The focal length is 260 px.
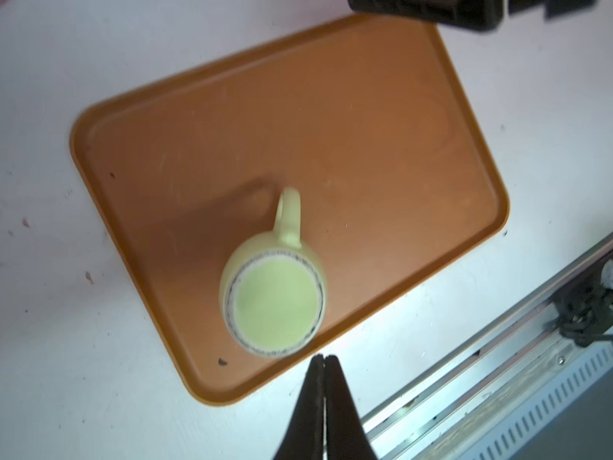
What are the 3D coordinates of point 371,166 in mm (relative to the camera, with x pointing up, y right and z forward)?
(63, 70, 269)

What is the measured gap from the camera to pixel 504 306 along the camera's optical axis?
0.950ft

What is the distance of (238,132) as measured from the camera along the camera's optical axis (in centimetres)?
25.2

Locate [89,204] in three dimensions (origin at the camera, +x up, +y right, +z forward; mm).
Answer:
(21, -187, 235)

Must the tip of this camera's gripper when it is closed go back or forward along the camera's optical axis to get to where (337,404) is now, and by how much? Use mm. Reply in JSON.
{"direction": "back", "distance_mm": 26}

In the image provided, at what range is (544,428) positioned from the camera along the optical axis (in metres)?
0.285

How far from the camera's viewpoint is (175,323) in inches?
9.36

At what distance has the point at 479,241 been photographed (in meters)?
0.282

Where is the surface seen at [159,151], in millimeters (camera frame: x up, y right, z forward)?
(67, -132, 241)

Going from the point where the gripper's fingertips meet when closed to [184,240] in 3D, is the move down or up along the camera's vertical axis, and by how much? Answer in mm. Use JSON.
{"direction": "up", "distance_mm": 41}

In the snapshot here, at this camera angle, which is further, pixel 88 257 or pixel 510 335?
pixel 510 335

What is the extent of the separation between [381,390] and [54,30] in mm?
436

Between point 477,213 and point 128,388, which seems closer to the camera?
point 128,388

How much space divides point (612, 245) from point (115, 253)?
1.900ft

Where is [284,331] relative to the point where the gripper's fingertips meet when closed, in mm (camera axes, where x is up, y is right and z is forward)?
(-6, -19, 56)

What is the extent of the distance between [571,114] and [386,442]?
1.451ft

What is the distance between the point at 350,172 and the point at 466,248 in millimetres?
156

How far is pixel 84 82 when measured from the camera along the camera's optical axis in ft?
0.781

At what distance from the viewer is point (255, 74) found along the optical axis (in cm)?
25.6

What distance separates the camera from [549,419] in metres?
0.287

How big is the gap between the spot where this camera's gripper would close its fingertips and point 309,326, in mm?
60

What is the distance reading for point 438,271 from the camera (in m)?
0.264

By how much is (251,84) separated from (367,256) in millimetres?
198

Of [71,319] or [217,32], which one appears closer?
[71,319]

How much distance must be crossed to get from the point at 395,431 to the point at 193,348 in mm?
217
